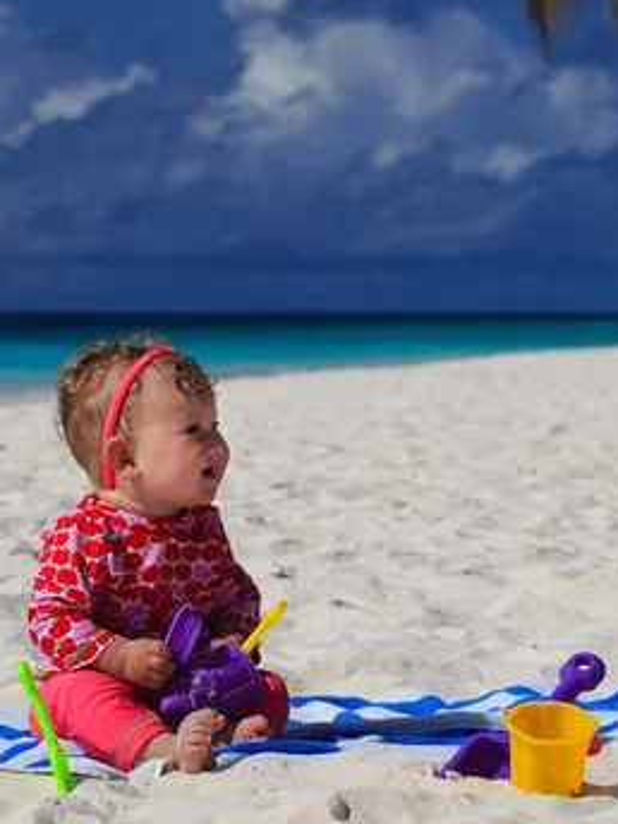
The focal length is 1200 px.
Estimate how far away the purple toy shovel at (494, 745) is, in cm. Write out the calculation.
Opposite edges: (443, 777), (597, 654)
Actual size ≈ 36.2 cm
Size in pixels = √((597 − 443)² + (777 − 654)²) = 197 px
Depth = focal length × actual size ÷ size in pixels = 1200 × 36.2 ÷ 197 = 220.5 cm
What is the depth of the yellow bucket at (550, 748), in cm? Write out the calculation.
Opposite edges: (550, 700), (550, 795)
Actual size ≈ 16.6 cm
Size in pixels = 795 − 700 = 95 px
Depth = focal length × actual size ÷ size in pixels = 1200 × 16.6 ÷ 95 = 209.7 cm
